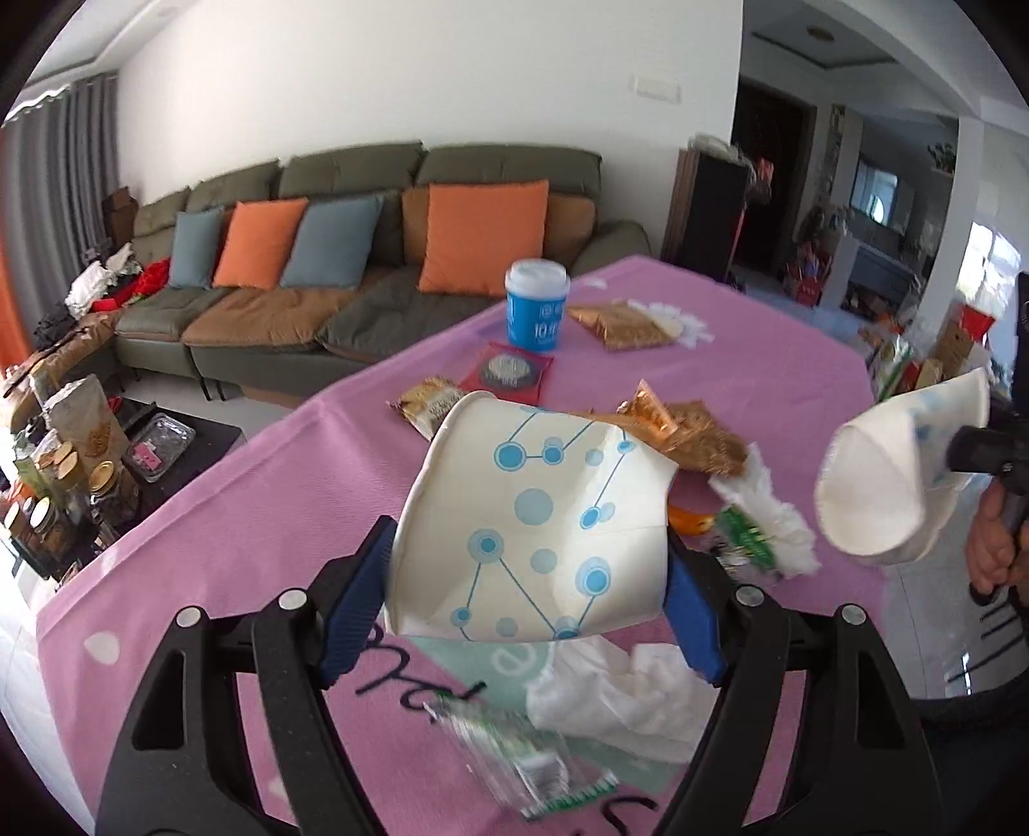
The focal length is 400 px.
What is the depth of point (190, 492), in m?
0.195
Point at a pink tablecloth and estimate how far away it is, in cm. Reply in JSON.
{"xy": [224, 489], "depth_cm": 20.3}
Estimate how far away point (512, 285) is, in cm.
32.6
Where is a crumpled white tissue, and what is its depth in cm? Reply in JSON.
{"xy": [617, 695], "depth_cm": 14.0}
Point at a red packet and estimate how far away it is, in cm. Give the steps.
Location: (511, 372)
Edges: (476, 365), (541, 383)
Apparent span = sqrt((541 - 476)**2 + (383 - 365)**2) = 67 px
True span ~ 5.6 cm
Distance from the camera = focal length * true span / apparent span = 400 * 5.6 / 67 = 33.4 cm
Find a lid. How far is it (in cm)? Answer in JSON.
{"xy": [537, 276], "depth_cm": 31.7}
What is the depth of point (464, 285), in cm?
123.2
